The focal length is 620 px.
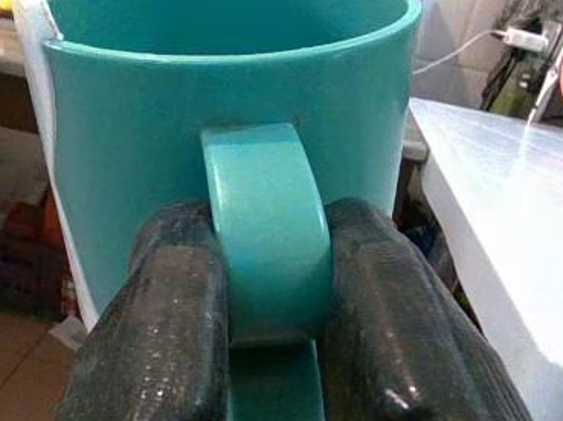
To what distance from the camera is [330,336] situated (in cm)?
7.7

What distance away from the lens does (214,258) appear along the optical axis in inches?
2.95

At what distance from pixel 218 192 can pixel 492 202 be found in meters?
0.502

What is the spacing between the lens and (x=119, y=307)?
0.067m

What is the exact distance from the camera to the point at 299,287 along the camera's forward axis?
7.8 centimetres

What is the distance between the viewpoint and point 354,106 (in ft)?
0.326

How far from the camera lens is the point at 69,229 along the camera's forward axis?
0.407ft

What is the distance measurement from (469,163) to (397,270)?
62.5cm

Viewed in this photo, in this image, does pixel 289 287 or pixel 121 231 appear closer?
pixel 289 287

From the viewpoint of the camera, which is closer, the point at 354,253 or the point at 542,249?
the point at 354,253

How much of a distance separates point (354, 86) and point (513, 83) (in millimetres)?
1152

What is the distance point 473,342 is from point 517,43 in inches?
42.95

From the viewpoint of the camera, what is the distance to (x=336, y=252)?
0.080 metres

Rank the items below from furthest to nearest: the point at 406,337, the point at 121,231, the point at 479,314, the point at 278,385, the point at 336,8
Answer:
the point at 479,314 > the point at 336,8 > the point at 121,231 > the point at 278,385 > the point at 406,337

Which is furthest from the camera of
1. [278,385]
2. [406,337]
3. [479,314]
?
[479,314]

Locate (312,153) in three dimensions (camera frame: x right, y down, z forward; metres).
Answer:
(0.005, -0.009, 0.099)

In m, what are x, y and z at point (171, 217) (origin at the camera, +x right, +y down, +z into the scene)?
(-0.015, 0.001, 0.085)

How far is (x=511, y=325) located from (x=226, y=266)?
336 millimetres

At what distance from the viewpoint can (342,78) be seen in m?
0.095

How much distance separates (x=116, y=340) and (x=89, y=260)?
0.211ft

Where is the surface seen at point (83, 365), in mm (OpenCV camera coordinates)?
(-20, 16, 61)

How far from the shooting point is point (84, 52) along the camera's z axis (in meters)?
0.091

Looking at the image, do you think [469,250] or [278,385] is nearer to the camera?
[278,385]
